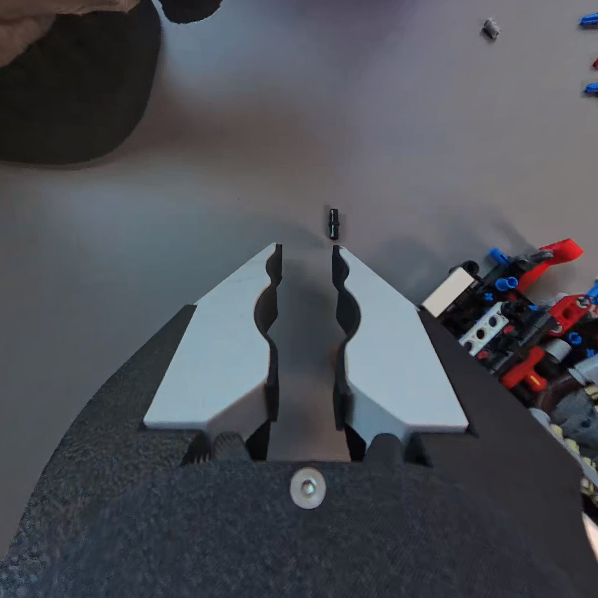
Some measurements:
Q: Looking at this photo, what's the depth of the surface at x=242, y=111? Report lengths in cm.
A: 17.0
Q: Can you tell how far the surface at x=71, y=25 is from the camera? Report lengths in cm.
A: 16.1
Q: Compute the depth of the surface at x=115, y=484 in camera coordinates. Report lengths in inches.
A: 2.3
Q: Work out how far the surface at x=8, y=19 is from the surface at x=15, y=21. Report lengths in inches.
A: 0.2
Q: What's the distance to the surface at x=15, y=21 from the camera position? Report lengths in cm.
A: 13.0
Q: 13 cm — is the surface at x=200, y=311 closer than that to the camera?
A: yes
